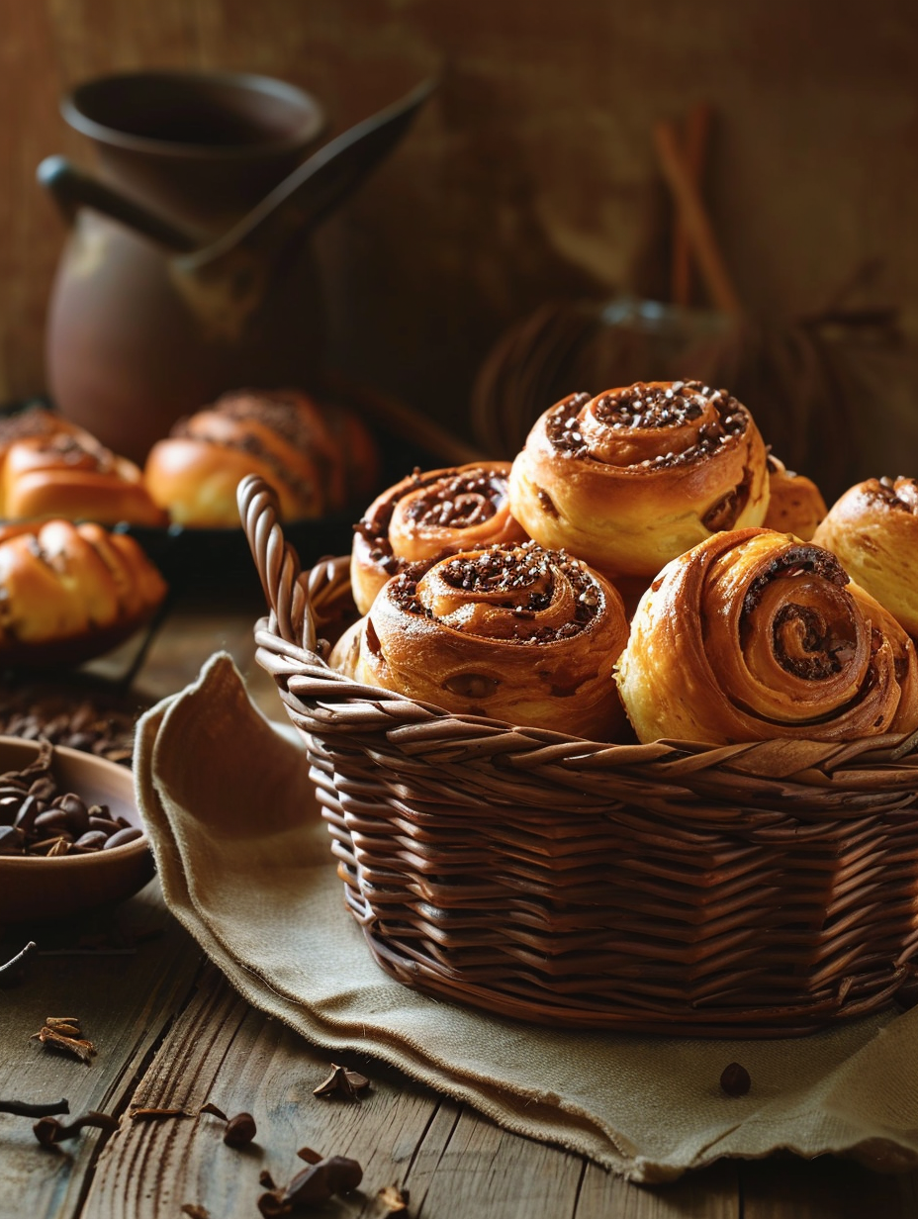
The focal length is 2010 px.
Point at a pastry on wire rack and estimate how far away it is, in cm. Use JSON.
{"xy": [263, 448], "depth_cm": 94.6}
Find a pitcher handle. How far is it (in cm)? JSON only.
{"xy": [109, 204], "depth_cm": 96.6}
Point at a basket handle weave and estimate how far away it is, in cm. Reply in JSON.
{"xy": [277, 563], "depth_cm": 66.3}
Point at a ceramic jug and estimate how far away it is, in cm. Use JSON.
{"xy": [195, 244], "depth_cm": 100.6}
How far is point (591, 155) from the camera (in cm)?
110.9
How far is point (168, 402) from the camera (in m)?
1.015
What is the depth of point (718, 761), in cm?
58.4
